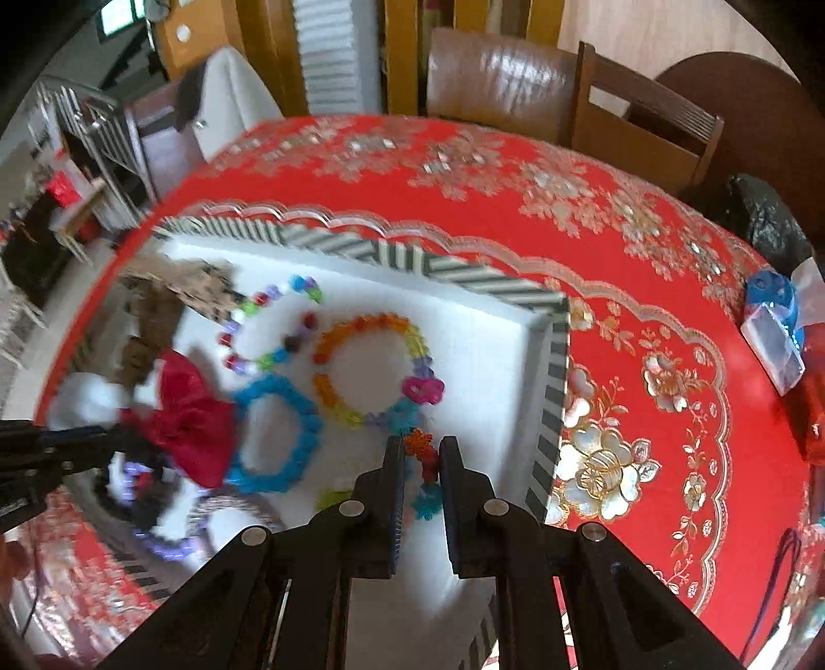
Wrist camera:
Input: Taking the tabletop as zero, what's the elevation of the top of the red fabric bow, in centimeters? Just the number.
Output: 2.8
